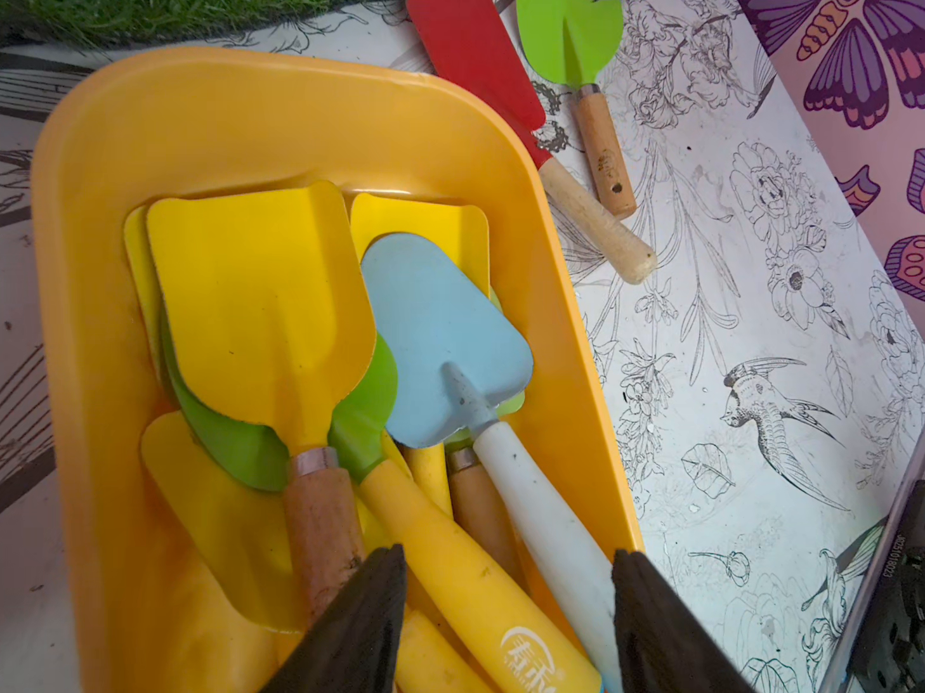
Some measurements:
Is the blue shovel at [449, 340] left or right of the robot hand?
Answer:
Left, that's it.
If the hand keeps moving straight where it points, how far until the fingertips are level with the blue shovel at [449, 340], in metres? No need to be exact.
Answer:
Still 0.11 m.
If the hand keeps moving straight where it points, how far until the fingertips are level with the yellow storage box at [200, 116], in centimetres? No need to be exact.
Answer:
10 cm from the fingertips.
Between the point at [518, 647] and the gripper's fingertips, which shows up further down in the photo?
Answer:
The point at [518, 647] is further down in the photo.
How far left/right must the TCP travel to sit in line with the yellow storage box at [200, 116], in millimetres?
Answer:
Around 109 mm to the left.
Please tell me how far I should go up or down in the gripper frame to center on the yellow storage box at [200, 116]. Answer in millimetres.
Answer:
It's 83 mm up in the gripper's frame.
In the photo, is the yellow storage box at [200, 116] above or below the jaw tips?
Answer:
In the photo, the yellow storage box at [200, 116] is above the jaw tips.
